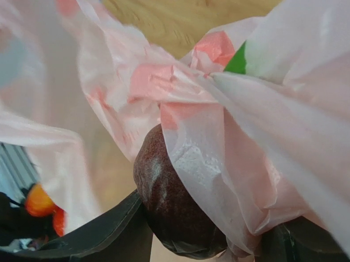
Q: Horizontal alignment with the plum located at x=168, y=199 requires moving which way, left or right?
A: left
